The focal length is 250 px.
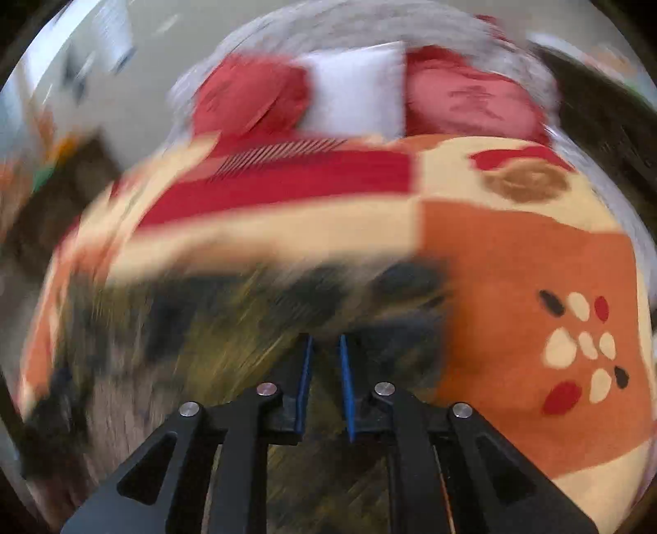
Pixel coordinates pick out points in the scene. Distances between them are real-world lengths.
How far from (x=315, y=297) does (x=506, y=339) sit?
12.0 centimetres

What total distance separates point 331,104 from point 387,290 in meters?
0.50

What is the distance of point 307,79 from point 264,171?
0.36 metres

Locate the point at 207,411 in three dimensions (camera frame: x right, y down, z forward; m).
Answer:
(-0.037, 0.041, 0.062)

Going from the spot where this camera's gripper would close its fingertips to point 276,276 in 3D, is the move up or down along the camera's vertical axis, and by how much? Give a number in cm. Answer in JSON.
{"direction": "up", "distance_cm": 3.6}

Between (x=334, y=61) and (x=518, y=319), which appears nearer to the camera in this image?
(x=518, y=319)

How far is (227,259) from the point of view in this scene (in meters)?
0.16

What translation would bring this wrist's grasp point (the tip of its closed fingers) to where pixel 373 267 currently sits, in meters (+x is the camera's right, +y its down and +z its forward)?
(0.024, -0.041, 0.015)

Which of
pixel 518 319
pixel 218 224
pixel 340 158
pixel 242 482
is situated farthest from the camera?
pixel 340 158

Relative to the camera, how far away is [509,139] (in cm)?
28.1

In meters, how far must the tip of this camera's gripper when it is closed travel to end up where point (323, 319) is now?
0.01

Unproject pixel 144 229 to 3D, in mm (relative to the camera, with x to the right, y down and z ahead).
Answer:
(-212, -53, 230)

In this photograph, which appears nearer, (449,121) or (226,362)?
(226,362)

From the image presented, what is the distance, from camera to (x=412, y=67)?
0.46 meters

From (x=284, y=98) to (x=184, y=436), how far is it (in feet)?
1.82

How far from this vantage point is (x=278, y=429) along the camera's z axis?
61 millimetres

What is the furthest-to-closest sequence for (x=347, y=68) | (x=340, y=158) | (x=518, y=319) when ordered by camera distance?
(x=347, y=68) → (x=340, y=158) → (x=518, y=319)

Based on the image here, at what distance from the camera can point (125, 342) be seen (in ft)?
0.51

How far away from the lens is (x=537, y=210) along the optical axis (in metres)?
0.18

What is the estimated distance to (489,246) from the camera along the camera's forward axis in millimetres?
146

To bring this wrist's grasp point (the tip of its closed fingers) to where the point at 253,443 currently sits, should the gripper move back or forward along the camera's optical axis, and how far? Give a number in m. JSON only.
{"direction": "back", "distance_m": 0.079}

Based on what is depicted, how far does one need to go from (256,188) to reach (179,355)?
162 mm

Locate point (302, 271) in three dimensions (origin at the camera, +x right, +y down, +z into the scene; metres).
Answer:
(-0.016, -0.002, 0.149)

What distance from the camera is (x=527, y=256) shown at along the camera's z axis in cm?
14.3

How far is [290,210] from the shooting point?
0.615 feet

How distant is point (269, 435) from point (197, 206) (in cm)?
23.8

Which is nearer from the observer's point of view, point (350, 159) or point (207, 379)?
point (207, 379)
